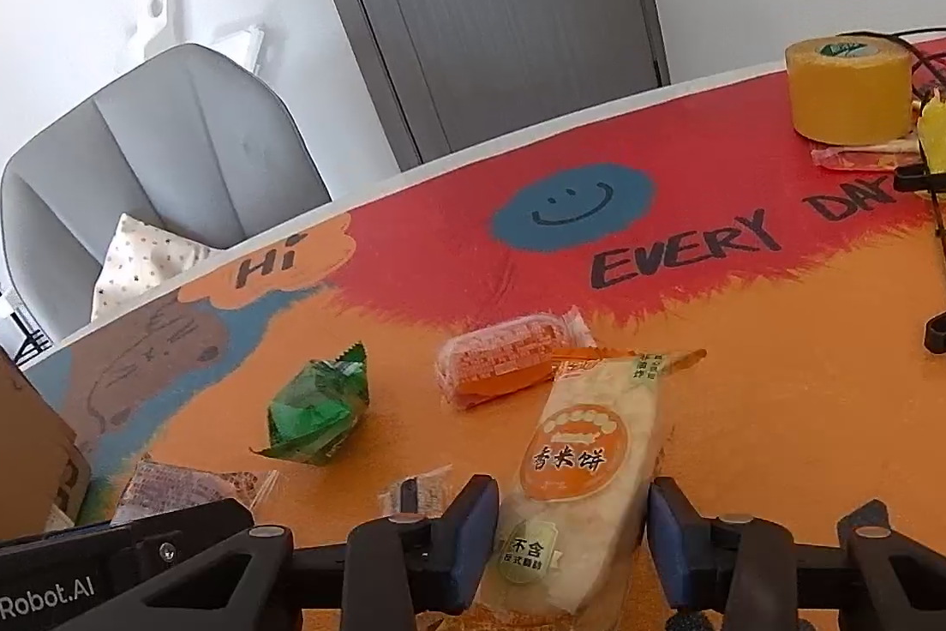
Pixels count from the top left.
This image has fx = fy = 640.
<question>Compare the true physical dimensions of the orange label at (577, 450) and the yellow tape roll. Which is smaller?</question>
<answer>orange label</answer>
<question>To place the orange label at the yellow tape roll, which direction across the image would it travel, left or right?</question>
<answer>right</answer>
<question>The green packet is the destination. Which way should the orange label be pushed: left or right?</question>
<answer>left</answer>
<question>Measured from the camera, is the yellow tape roll farther or closer than the orange label?</question>
<answer>farther</answer>
<question>Moving the yellow tape roll toward the orange label: up or down, as seen in the picture?</question>
<answer>down</answer>
